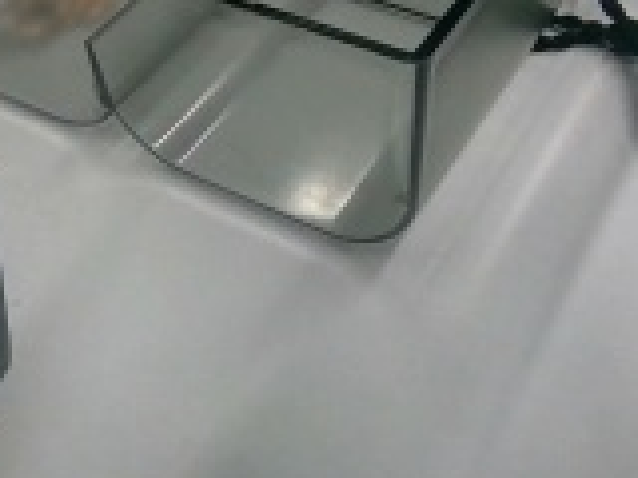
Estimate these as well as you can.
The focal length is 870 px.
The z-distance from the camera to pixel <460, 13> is 11.2 cm.
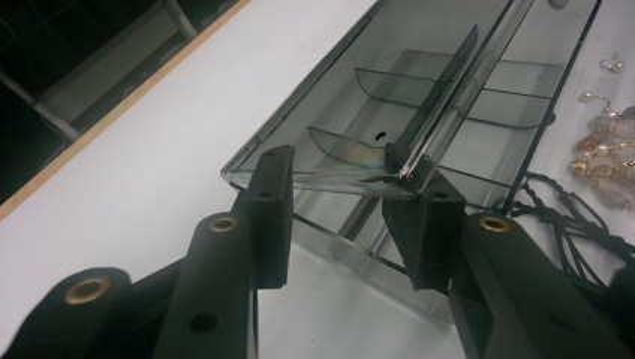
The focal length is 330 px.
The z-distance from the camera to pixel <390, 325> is 14.7 cm.
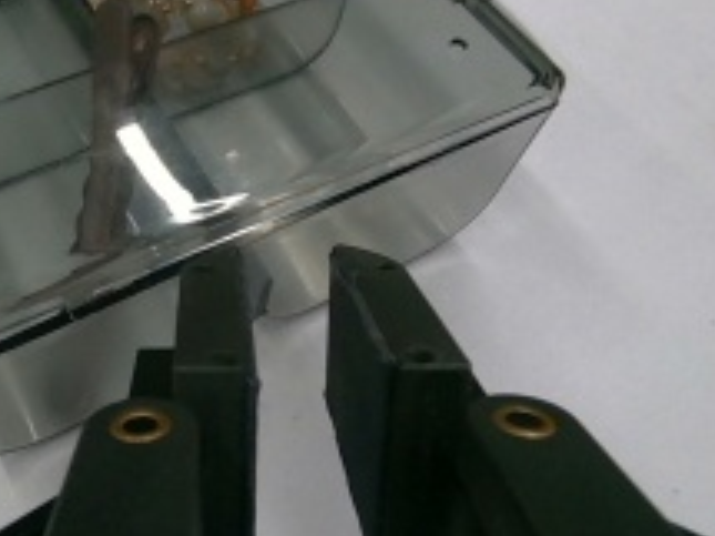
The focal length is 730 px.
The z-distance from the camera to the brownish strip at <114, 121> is 16.1 cm.
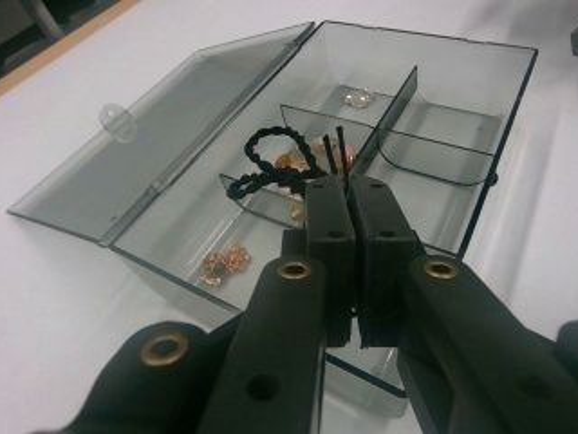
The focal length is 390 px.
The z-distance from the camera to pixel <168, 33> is 36.7 cm.
